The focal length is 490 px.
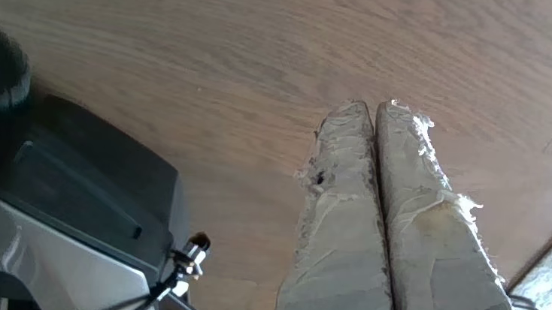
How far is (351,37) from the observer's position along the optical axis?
534 mm

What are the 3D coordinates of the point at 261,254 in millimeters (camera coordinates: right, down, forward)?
(-22, 163, 805)

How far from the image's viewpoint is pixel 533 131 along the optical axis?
619 millimetres

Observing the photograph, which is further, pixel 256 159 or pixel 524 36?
pixel 256 159

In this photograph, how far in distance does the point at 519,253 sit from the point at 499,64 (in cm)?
40.4

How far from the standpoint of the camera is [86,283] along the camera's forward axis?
0.433 m

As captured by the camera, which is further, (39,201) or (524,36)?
(524,36)

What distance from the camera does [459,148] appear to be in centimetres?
64.2

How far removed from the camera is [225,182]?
2.274ft

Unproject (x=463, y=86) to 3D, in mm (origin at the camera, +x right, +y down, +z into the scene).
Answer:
(229, -83, 573)

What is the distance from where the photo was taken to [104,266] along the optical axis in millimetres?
433

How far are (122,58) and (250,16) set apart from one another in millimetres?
153

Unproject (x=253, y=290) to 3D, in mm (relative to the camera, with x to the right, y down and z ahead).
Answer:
(-39, 241, 876)

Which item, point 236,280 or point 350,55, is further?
point 236,280

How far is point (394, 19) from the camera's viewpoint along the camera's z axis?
51.8 centimetres

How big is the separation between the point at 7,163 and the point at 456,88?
46.9cm

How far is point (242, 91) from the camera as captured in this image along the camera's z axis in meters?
0.588

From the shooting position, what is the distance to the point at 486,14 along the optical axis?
50.8 cm

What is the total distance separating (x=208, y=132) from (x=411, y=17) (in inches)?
11.26

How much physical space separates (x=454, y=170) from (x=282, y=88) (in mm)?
278

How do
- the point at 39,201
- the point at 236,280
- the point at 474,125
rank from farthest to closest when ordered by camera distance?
the point at 236,280, the point at 474,125, the point at 39,201

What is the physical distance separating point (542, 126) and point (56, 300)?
590 millimetres

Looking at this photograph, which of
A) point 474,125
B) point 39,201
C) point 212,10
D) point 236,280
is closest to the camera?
point 39,201
